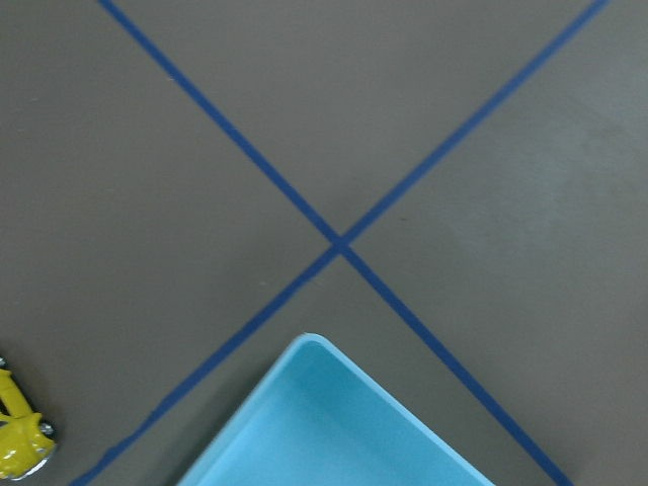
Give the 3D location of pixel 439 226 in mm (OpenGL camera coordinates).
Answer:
(97, 13, -392)

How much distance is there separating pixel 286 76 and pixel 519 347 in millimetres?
306

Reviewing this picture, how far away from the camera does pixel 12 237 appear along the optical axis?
1.340 feet

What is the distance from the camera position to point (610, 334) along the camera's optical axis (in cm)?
37.7

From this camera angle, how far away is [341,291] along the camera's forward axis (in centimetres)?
38.4

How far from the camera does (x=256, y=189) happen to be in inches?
15.77

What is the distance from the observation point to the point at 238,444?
1.180 ft

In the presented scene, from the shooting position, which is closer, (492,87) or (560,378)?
(560,378)

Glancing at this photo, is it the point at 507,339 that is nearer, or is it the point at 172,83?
the point at 507,339

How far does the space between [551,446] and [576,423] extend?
0.03 metres

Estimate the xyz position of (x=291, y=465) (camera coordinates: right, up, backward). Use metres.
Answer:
(-0.026, -0.173, -0.361)

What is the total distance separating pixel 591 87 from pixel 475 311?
22.1 centimetres

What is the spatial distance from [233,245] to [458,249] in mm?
188

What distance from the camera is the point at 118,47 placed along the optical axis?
0.43m

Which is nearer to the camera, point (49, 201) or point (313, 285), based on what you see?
point (313, 285)

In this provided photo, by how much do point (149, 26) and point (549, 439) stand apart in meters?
0.49

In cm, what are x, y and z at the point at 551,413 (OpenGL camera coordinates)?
(18.1, -13.8, -37.2)

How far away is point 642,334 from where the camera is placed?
37.6 centimetres

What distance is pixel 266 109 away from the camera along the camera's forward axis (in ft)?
1.35

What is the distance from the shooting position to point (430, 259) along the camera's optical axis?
0.39 metres

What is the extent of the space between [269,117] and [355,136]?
0.08 m
